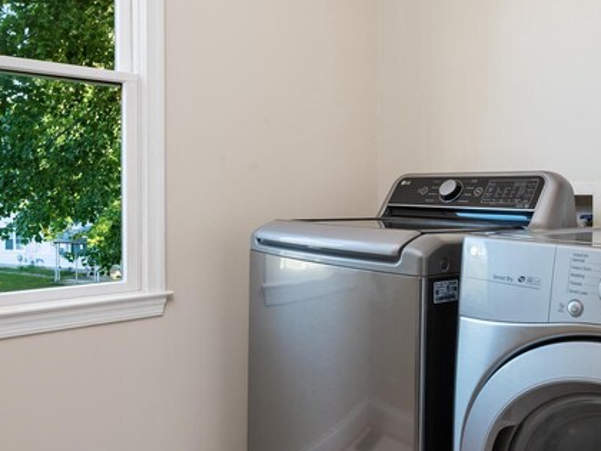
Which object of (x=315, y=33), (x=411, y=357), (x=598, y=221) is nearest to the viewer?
(x=411, y=357)

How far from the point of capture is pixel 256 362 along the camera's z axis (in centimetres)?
172

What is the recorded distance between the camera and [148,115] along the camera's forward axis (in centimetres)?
180

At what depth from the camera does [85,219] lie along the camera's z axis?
1.78 m

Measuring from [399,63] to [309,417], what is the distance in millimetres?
1410

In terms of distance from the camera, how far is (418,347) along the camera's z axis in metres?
1.24

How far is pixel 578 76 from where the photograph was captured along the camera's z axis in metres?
1.78

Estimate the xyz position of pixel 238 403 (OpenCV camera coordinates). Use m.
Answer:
(-0.21, 0.59, 2.05)

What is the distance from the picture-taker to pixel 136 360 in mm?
1821

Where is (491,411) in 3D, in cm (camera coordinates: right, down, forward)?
(34, 33, 108)

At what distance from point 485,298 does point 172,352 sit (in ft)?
3.63

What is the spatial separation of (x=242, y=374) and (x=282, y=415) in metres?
0.46

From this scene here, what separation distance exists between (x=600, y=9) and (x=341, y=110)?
3.09ft

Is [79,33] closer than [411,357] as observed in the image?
No

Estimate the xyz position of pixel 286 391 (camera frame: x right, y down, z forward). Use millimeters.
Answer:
(-35, 429, 1601)

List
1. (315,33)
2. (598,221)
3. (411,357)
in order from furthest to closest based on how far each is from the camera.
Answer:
(315,33), (598,221), (411,357)

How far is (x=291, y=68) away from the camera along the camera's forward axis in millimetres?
2144

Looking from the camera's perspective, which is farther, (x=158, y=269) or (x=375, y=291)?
(x=158, y=269)

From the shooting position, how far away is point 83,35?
1.75 metres

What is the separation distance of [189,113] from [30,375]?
0.87m

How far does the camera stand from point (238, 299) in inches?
80.2

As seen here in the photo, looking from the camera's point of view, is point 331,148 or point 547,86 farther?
point 331,148

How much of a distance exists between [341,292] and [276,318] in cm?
28
